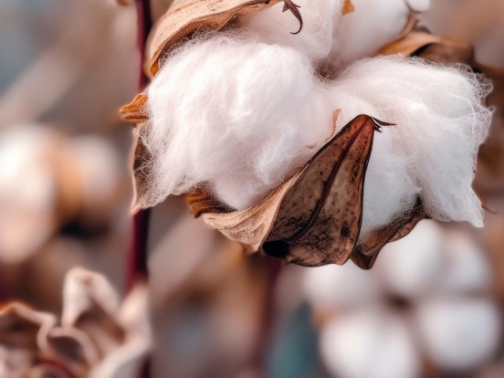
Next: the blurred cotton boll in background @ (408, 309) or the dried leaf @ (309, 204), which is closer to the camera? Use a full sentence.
Between the dried leaf @ (309, 204) and the blurred cotton boll in background @ (408, 309), the nearer to the camera turns out to be the dried leaf.
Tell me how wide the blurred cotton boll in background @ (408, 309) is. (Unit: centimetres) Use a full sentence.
The real-world width of the blurred cotton boll in background @ (408, 309) is close to 6 cm.
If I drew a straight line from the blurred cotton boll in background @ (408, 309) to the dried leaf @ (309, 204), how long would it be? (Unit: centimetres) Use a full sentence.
As the crow flies, the blurred cotton boll in background @ (408, 309) to the dried leaf @ (309, 204) is 17 cm.
